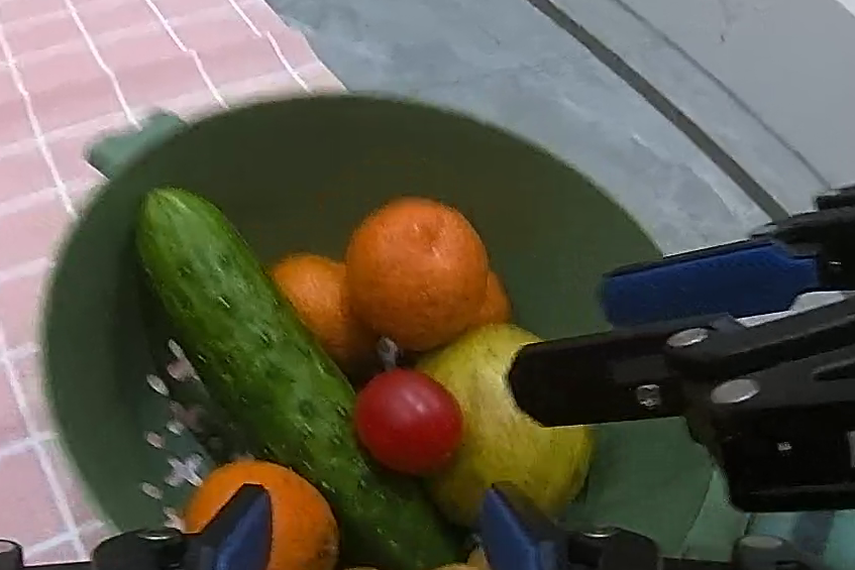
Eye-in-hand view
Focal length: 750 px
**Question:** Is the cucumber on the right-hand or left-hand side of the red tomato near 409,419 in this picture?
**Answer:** left

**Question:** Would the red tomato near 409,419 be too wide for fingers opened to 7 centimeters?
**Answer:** No

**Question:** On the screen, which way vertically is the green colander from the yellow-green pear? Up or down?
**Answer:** up

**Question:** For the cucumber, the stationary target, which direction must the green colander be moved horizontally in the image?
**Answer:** left

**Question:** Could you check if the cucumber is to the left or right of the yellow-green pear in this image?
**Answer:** left

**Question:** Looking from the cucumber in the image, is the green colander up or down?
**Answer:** up

